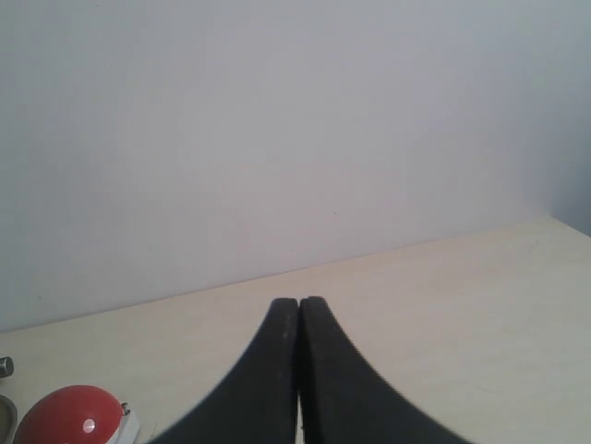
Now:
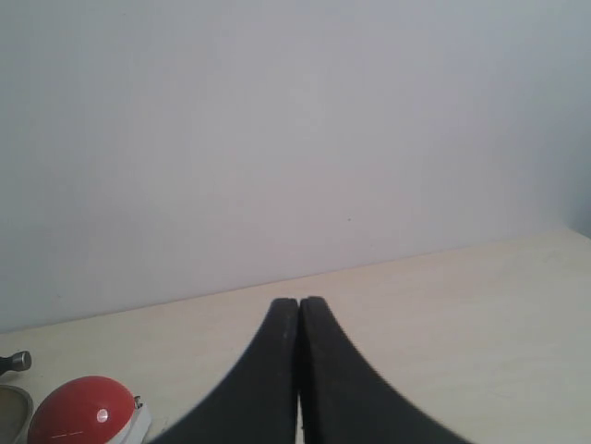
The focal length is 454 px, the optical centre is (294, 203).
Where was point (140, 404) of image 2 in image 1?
[128, 411]
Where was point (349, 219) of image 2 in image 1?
[336, 214]
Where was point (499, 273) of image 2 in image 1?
[485, 264]
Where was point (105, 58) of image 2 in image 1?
[80, 53]
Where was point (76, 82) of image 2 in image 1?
[50, 79]
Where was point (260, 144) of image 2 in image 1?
[245, 140]
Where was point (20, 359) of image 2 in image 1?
[2, 365]
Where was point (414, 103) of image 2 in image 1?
[400, 95]
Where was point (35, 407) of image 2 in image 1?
[20, 417]
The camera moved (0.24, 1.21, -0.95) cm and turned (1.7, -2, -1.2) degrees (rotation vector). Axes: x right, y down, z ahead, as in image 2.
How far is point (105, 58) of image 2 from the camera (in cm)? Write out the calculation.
Match in image 1: (80, 53)
Lens distortion: small
With the camera's turn undone = (80, 53) rotated by (-1.7, 2, 1.2) degrees = (104, 66)
Disparity in y = 66 - 58 = 8 px, too small to triangulate
Depth ≈ 51.8 cm
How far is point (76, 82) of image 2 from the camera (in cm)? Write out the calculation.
Match in image 1: (50, 79)
Lens distortion: small
With the camera's turn undone = (50, 79) rotated by (-1.7, 2, 1.2) degrees = (74, 91)
Disparity in y = 91 - 82 = 9 px, too small to triangulate
Depth ≈ 52.7 cm
